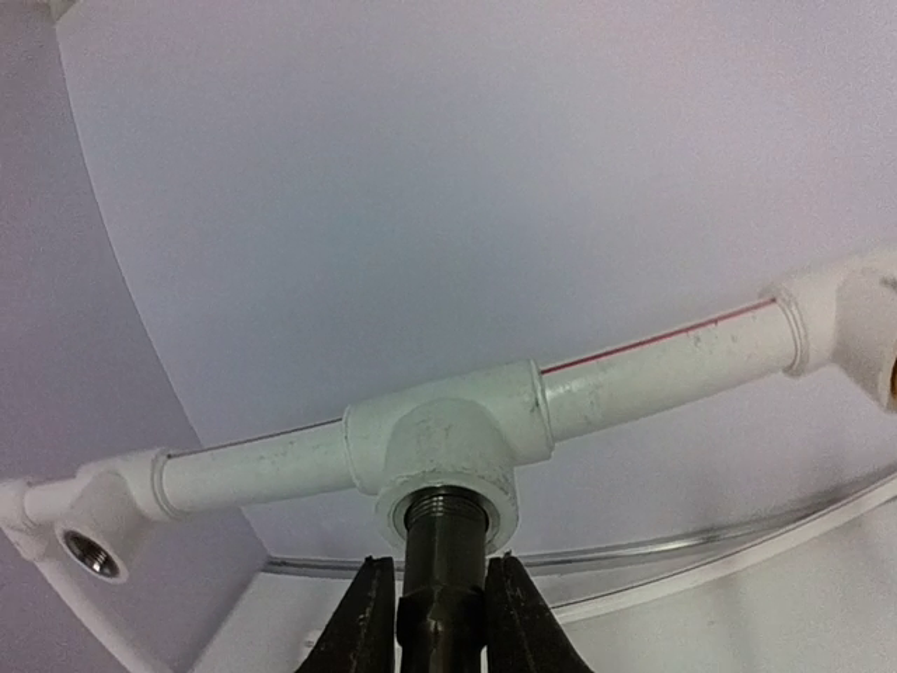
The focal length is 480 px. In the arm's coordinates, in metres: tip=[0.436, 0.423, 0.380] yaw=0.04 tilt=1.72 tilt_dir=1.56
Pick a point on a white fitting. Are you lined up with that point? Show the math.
White fitting: at (446, 442)
Where the gripper would land if lowered vertically: (448, 578)
Gap right in the image: about 0.004 m
Gap up in the image: about 0.035 m
Image right, in the arm's axes = (cos(yaw), sin(yaw)) = (cos(0.04), sin(0.04)) = (0.999, 0.040)
Image up, in the arm's axes = (-sin(yaw), cos(yaw)) = (-0.040, 0.999)
Move = gap right * image right + gap up * image up = 0.004 * (0.999, 0.040) + 0.035 * (-0.040, 0.999) = (0.003, 0.035) m
Goal = tip + move = (0.436, 0.423) + (0.003, 0.035) = (0.439, 0.458) m
Distance to move = sqrt(0.003^2 + 0.035^2) = 0.035 m
Lined up (within 0.02 m)? 0.035 >= 0.02, so no
